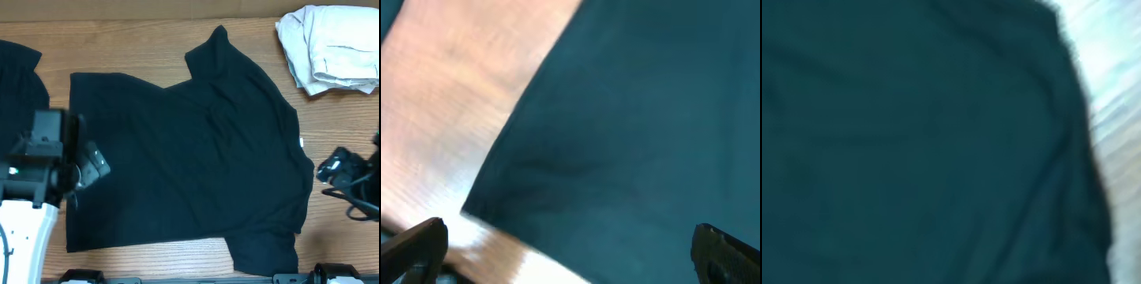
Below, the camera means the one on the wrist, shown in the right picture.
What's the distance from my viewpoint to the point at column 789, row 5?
368 mm.
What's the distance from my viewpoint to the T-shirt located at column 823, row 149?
372 mm.
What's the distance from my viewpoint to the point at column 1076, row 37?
296 mm.
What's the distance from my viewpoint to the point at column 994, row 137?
322 mm.
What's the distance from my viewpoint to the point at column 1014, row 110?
315 mm.
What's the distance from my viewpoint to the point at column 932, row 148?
339 mm.
